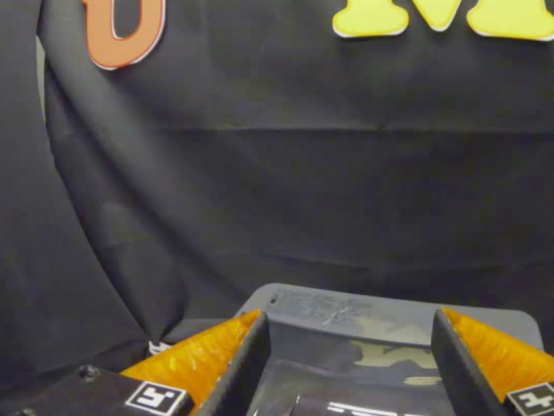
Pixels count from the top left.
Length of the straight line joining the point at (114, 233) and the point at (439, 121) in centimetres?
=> approx. 93.4 cm
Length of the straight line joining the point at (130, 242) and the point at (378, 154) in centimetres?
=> approx. 80.1 cm
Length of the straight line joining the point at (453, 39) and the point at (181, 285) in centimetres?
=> approx. 103.1 cm
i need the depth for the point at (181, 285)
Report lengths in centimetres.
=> approx. 101.7 cm
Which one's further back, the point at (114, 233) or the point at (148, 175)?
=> the point at (114, 233)
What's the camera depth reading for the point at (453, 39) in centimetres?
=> approx. 37.7 cm
